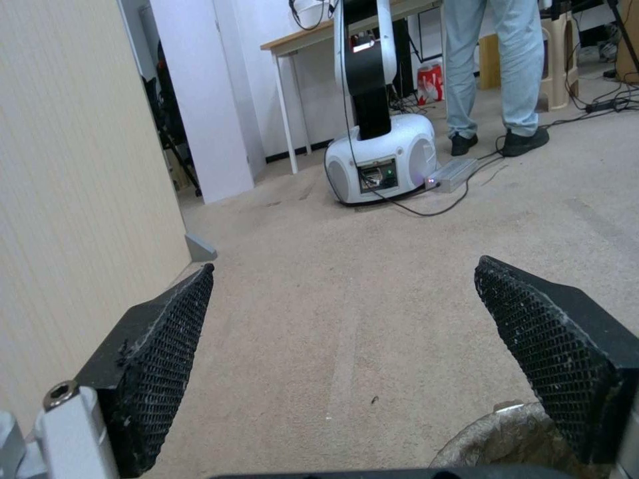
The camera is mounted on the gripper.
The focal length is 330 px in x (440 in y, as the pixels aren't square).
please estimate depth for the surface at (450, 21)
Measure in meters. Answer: The surface at (450, 21) sits about 1.662 meters away.
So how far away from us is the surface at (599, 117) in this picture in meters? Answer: Roughly 1.681 meters.
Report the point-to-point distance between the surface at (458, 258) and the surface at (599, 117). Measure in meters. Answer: It comes to 1.342 meters.
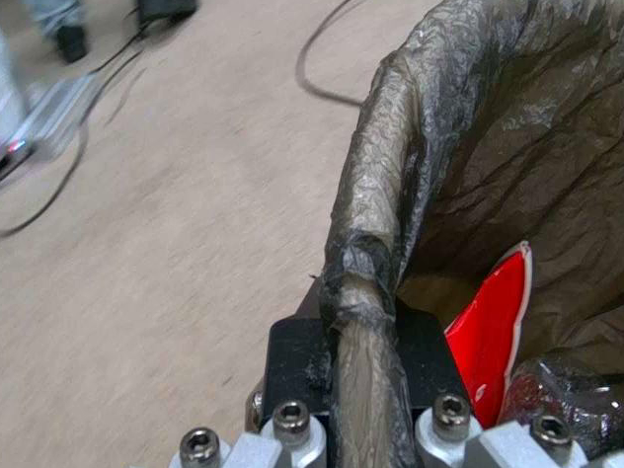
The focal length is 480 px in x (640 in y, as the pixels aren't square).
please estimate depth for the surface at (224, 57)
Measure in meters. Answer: The surface at (224, 57) sits about 1.305 meters away.
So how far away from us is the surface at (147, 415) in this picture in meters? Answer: Roughly 0.664 meters.
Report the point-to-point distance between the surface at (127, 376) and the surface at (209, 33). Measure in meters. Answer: It comes to 0.934 meters.
